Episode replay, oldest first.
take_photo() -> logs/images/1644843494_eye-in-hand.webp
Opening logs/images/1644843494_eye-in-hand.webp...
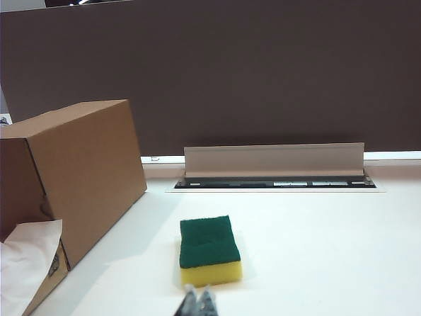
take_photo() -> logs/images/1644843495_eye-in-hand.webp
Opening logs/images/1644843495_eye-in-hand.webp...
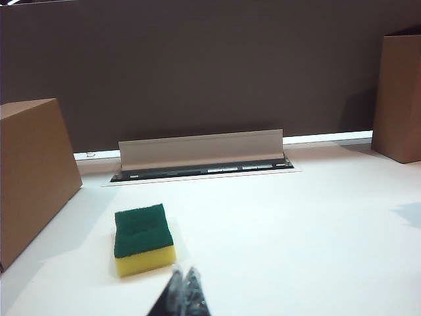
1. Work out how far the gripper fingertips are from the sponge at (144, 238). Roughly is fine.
about 30 centimetres
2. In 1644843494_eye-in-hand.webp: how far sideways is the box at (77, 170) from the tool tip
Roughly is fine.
left by 20 centimetres
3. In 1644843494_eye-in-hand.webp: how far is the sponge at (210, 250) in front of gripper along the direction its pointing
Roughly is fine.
about 21 centimetres
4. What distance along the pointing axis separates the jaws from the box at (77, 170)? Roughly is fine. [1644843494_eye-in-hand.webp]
about 29 centimetres
